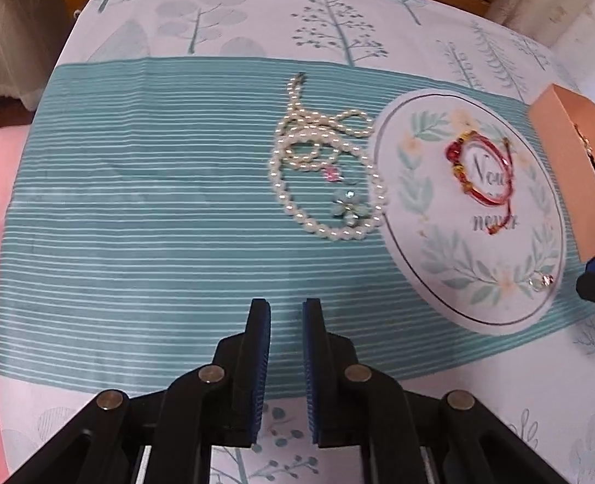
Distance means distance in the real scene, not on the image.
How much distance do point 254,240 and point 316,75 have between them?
0.138 meters

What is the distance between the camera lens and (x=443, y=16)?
1.018ft

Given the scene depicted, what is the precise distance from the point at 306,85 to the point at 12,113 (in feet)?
3.965

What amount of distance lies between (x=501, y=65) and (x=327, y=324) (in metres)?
0.356

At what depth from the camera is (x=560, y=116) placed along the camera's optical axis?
0.764ft

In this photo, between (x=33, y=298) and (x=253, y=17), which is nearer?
(x=33, y=298)

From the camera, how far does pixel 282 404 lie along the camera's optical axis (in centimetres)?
15.7

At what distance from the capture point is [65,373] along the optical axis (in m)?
0.138

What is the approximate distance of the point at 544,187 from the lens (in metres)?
0.246

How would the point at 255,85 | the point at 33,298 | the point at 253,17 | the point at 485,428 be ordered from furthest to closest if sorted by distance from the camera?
the point at 253,17 > the point at 255,85 > the point at 33,298 > the point at 485,428

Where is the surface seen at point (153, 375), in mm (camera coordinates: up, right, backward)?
(-69, -72, -149)

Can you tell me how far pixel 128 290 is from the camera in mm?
160

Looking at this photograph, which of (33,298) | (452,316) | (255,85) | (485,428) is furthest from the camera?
(255,85)

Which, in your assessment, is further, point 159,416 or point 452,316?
point 452,316

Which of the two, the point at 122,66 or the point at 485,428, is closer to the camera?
the point at 485,428

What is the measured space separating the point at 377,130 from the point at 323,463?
21.4 centimetres

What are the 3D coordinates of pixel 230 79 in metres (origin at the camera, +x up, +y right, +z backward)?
(0.114, -0.047, -0.215)

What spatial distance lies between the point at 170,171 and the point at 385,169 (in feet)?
0.449

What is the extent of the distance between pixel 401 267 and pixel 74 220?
195 millimetres

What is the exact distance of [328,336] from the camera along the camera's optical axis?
0.324ft

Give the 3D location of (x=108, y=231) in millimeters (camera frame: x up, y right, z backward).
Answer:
(4, -106, -167)

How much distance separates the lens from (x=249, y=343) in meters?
0.096

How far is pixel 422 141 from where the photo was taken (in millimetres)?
229
